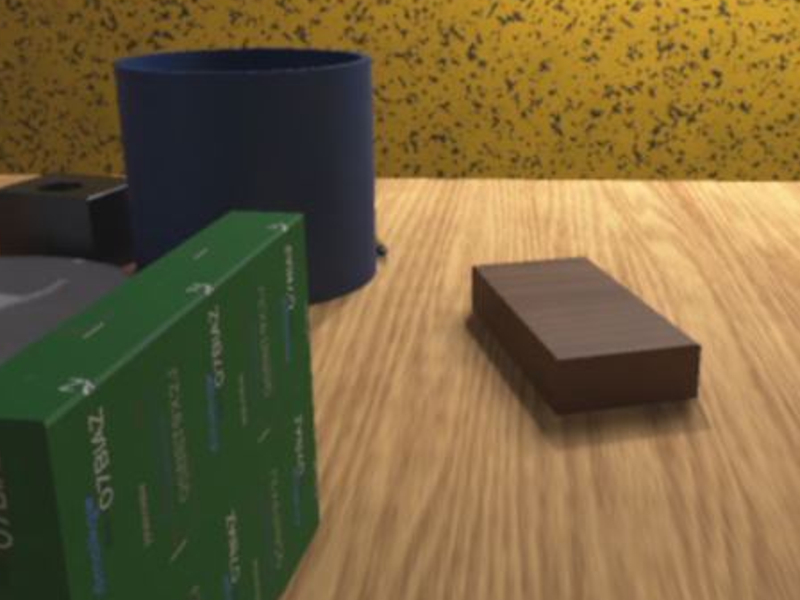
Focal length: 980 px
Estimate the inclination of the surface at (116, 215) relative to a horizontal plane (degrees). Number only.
90
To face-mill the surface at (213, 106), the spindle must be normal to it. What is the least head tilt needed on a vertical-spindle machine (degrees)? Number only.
90
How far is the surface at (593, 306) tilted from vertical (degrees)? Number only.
90
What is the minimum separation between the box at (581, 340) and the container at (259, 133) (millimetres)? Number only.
66
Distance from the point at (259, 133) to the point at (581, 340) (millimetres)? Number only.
184
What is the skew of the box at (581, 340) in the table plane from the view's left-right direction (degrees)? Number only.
79
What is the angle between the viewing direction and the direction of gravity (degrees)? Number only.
70
